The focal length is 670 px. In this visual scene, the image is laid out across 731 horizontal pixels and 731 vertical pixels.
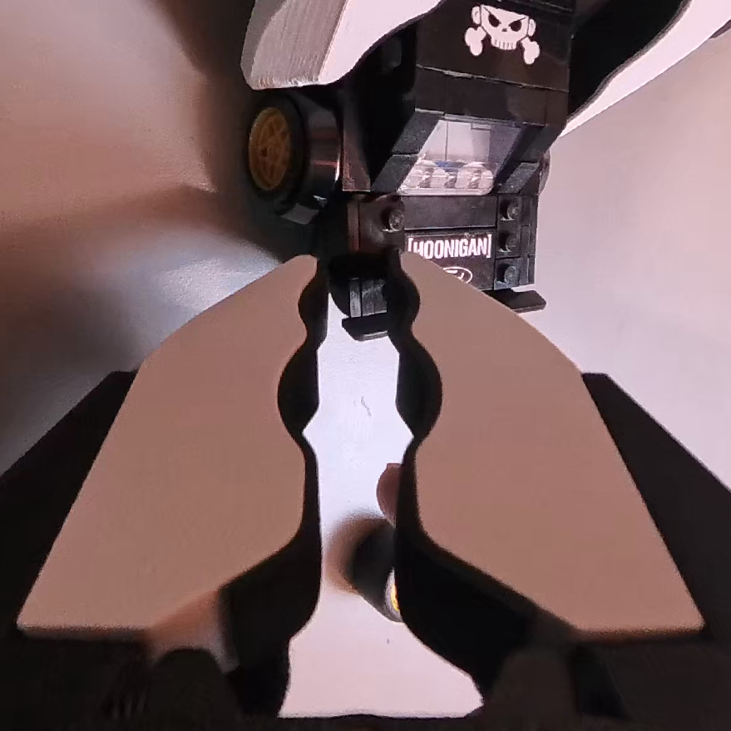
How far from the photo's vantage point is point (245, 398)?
91 millimetres

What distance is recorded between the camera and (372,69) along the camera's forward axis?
134mm

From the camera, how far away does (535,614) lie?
6.7cm

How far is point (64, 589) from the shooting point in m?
0.07

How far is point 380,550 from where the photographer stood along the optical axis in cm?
19.2

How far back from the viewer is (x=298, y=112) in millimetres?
137

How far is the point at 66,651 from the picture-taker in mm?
64

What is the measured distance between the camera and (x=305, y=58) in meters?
0.12

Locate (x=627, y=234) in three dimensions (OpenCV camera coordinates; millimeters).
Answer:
(96, -49, 242)

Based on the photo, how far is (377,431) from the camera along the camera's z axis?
7.56 inches
